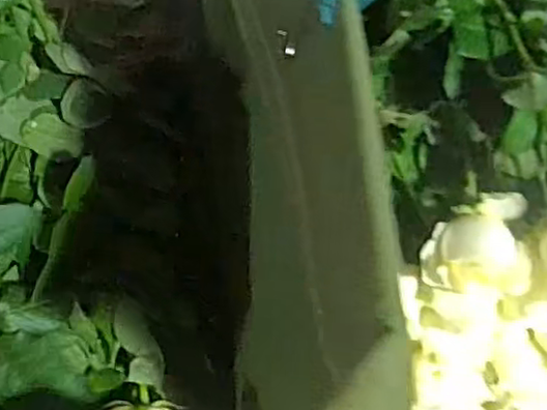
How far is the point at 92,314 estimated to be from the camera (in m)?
0.521

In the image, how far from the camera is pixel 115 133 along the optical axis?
623mm

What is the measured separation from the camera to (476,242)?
0.411m

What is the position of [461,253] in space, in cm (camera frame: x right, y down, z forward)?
(9.6, 2.6, 41.4)

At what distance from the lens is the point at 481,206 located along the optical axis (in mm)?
433

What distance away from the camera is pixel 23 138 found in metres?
0.557

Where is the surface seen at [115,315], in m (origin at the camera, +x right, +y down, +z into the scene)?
(-0.124, 0.086, 0.524)

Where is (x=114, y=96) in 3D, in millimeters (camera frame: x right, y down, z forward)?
(-147, -100, 621)

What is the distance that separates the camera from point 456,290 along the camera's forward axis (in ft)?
1.374

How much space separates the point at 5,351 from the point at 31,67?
0.267 metres

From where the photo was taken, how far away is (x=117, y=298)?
52.8 centimetres

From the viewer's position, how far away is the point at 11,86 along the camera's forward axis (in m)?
0.585

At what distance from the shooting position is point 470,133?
46.0 cm

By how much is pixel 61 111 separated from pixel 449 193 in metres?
0.306

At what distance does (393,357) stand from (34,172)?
40.8 centimetres

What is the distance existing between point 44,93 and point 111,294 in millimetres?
205

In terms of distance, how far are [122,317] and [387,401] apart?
34.6cm
